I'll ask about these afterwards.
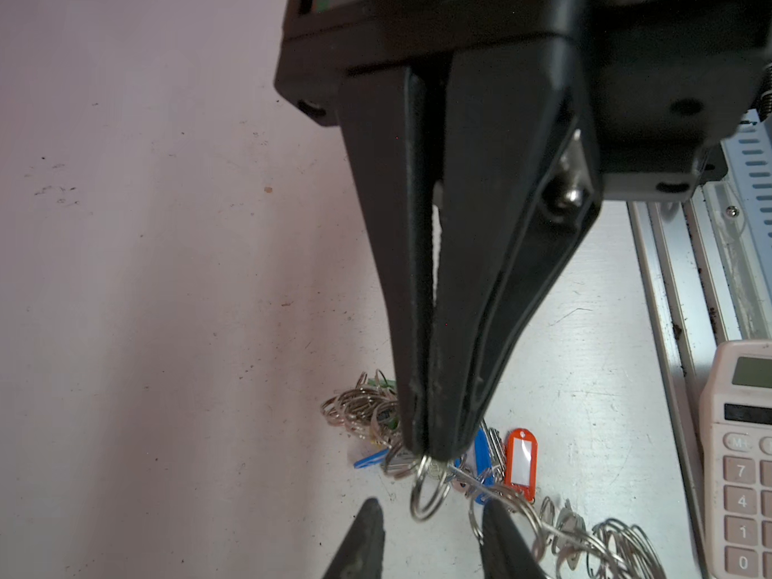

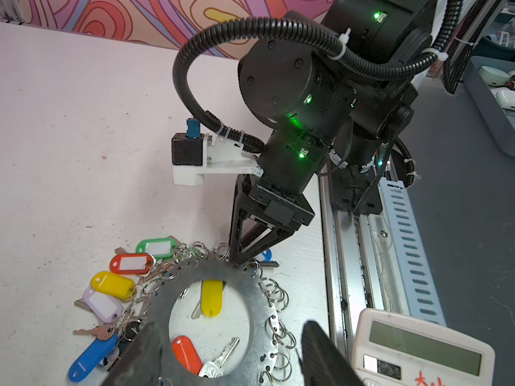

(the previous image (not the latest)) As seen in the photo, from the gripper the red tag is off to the right.
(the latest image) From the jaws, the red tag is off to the left as seen in the photo.
